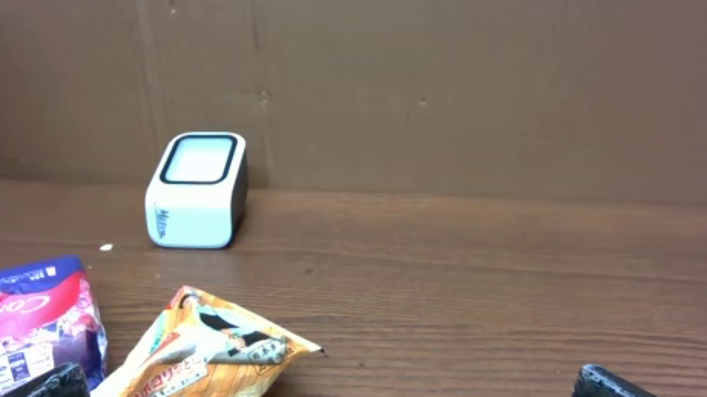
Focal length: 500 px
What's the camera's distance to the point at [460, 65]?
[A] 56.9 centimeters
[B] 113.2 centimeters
A

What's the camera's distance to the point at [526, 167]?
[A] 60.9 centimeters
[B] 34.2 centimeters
A

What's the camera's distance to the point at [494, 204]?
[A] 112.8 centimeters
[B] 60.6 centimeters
B

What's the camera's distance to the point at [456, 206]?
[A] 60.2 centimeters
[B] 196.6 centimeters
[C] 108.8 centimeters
A

